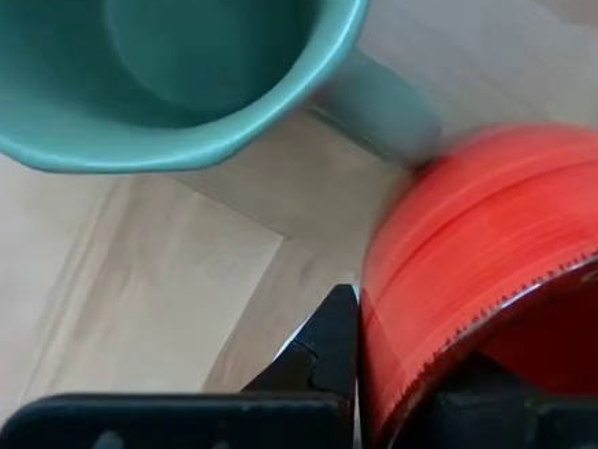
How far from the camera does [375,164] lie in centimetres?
21.6

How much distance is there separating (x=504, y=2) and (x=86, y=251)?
8.35 inches

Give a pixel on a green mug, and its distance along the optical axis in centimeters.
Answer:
[137, 62], 16.7 centimeters

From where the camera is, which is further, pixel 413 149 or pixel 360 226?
pixel 360 226

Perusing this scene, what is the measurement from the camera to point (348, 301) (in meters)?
0.094

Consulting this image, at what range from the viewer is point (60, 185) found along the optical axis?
0.214m

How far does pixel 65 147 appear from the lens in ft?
0.269

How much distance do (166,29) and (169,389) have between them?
175mm

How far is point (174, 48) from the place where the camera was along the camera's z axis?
0.545ft

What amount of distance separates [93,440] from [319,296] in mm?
195

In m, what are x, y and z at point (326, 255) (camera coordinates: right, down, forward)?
(0.014, 0.016, 0.225)

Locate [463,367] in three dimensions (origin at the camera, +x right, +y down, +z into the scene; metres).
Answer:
(0.025, 0.021, 0.064)

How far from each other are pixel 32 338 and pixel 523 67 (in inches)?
10.14

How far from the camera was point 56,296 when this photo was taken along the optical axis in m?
0.225

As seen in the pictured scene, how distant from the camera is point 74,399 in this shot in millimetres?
37

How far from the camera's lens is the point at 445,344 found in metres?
0.061

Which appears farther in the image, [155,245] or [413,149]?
[155,245]

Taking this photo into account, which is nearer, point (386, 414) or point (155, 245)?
point (386, 414)
